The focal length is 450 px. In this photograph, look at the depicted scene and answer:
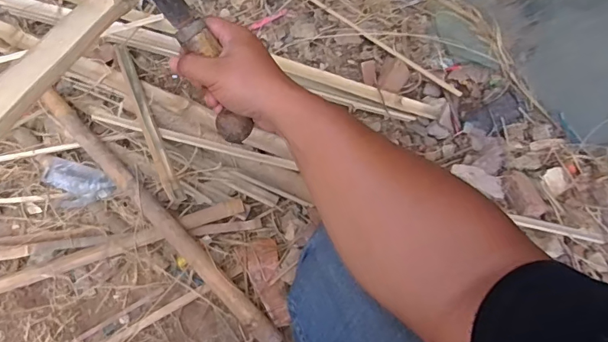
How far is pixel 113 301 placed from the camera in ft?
2.412

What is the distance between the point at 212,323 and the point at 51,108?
50.1 centimetres

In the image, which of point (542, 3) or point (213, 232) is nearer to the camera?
point (213, 232)

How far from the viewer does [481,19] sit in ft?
3.525

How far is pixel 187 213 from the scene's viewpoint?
2.678ft

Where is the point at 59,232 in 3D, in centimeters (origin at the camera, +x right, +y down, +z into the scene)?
(-44.2, 11.3, 75.4)

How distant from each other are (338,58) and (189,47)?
65.6 centimetres

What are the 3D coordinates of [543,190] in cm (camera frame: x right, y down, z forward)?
(44.3, 3.5, 92.5)

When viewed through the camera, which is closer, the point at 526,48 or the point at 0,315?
the point at 0,315

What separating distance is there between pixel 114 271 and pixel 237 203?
24.6cm

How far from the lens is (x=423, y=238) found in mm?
345

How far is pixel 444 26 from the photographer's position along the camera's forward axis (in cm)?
104.6

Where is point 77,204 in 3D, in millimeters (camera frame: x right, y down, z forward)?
(-418, 62, 770)

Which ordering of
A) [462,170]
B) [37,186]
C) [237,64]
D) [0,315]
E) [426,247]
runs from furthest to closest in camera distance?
[462,170] → [37,186] → [0,315] → [237,64] → [426,247]

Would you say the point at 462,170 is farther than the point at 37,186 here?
Yes

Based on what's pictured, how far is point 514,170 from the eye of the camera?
3.109 ft

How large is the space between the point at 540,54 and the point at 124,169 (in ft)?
3.022

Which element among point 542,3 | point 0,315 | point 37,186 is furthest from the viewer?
point 542,3

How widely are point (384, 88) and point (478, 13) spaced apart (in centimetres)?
30.3

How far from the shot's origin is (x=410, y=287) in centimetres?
34.7

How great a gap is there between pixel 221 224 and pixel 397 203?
51.1 cm

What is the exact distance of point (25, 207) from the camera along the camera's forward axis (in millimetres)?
758

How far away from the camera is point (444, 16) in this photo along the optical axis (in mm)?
1053
